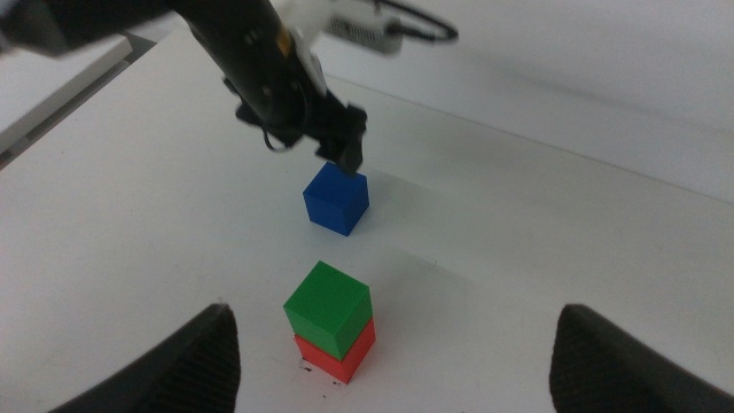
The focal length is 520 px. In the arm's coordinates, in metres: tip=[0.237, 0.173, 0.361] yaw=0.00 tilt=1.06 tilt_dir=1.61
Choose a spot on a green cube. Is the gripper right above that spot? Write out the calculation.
Green cube: at (329, 301)
Spot straight below the gripper: below the image
Error right in the image ≈ -0.050 m
Error up in the image ≈ 0.153 m
Image right, in the arm's axes = (cos(yaw), sin(yaw)) = (cos(0.00), sin(0.00)) = (1.000, 0.000)
Image up, in the arm's axes = (-sin(yaw), cos(yaw)) = (0.000, 1.000)
Move = error right * image right + error up * image up = -0.050 * (1.000, 0.000) + 0.153 * (0.000, 1.000) = (-0.050, 0.153) m
Goal = tip + move = (0.237, 0.173) + (-0.050, 0.153) = (0.187, 0.326) m
Distance to move = sqrt((-0.050)^2 + 0.153^2) = 0.161 m
Lined up (within 0.02 m)? 0.161 >= 0.02, so no
